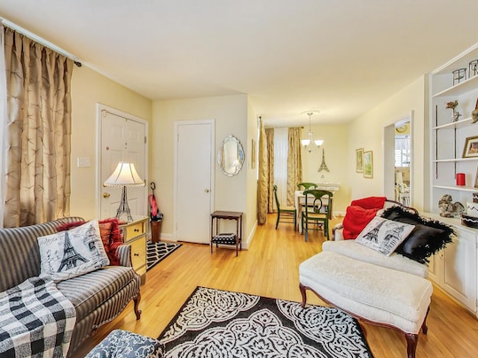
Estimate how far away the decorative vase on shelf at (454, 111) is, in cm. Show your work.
Endpoints: (450, 101), (455, 121)
True size ~ 24.4 cm
Size in pixels = sqrt((455 - 450)**2 + (121 - 101)**2) = 21 px
Focal length ~ 230 px
Depth = focal length * true size / size in pixels = 230 * 24.4 / 21 = 267.2 cm
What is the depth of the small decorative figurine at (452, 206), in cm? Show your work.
Endpoints: (438, 206), (464, 207)
True size ~ 28.7 cm
Size in pixels = sqrt((464 - 438)**2 + (207 - 206)**2) = 26 px
Depth = focal length * true size / size in pixels = 230 * 28.7 / 26 = 253.9 cm
